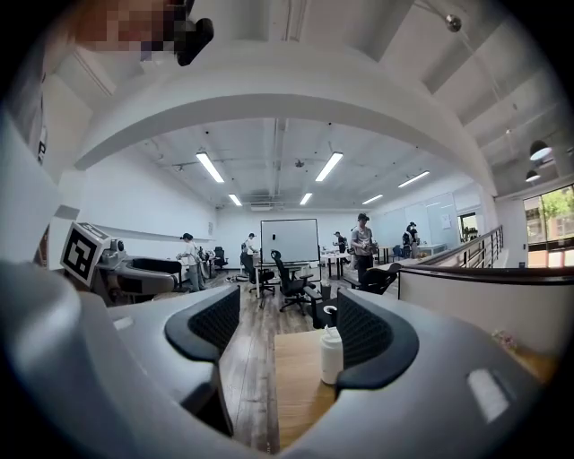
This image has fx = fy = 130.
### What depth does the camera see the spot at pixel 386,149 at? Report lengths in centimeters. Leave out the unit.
323.1

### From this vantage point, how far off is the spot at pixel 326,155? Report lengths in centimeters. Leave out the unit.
371.6

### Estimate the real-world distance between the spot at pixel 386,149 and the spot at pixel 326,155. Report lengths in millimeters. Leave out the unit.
1872

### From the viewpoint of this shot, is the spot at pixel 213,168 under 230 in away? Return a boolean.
true

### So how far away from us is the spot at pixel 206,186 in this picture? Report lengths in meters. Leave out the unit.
4.409

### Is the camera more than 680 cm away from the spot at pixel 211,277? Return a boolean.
false

